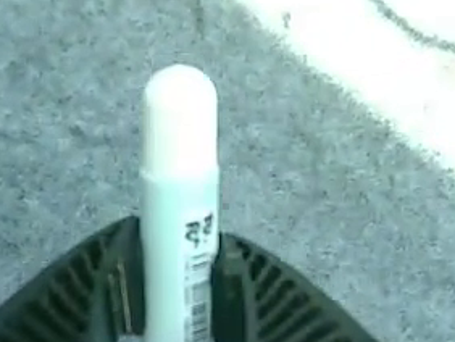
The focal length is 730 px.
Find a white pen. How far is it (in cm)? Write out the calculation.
Location: (178, 189)
Opposite edges: (144, 279), (210, 279)
Size in the image = 210 − 144 = 66 px
Real size ≈ 1.1 cm
Distance from the camera = focal length × real size / size in the image = 730 × 1.1 / 66 = 12.2 cm
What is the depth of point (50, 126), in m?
0.205
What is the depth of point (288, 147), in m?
0.212
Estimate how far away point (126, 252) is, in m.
0.120
